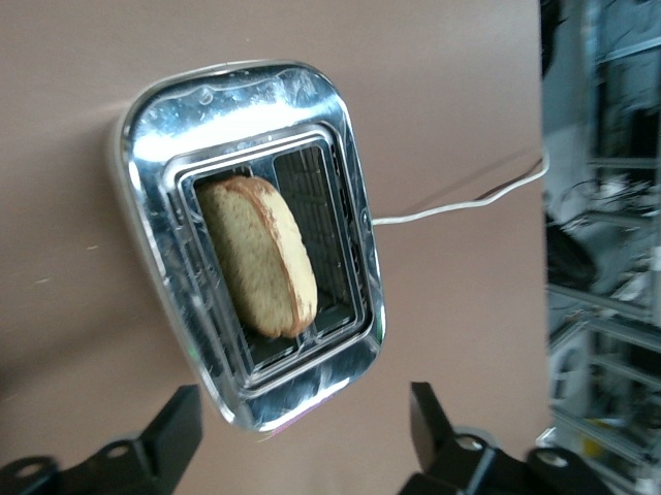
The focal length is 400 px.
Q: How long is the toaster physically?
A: About 24.8 centimetres.
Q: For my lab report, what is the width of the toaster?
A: Just about 15.5 centimetres.
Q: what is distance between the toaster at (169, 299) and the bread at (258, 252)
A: Roughly 6.1 centimetres.
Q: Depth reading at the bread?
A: It's about 23.8 centimetres away.
